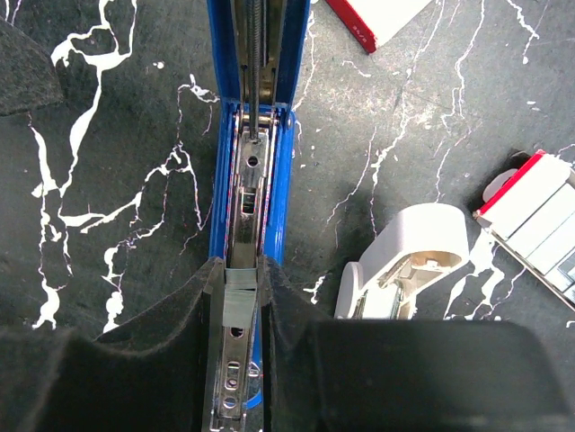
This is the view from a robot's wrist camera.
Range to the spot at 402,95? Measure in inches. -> 6.7 inches
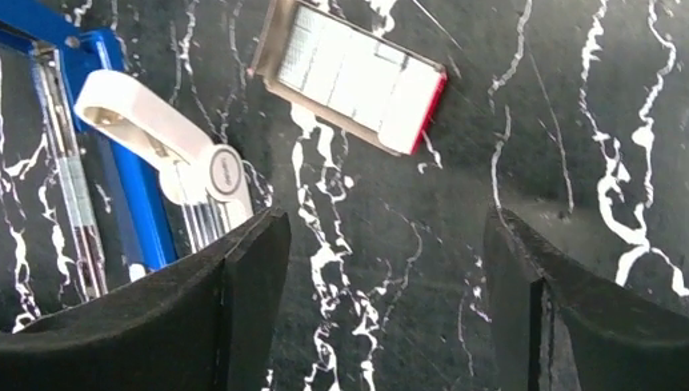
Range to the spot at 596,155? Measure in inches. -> 8.2 inches
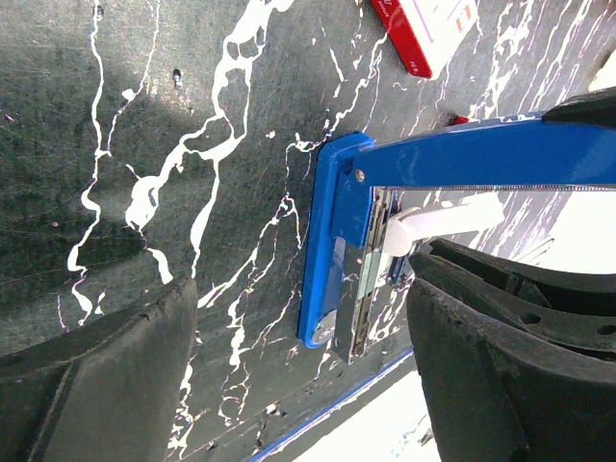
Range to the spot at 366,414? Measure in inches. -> 19.9 inches
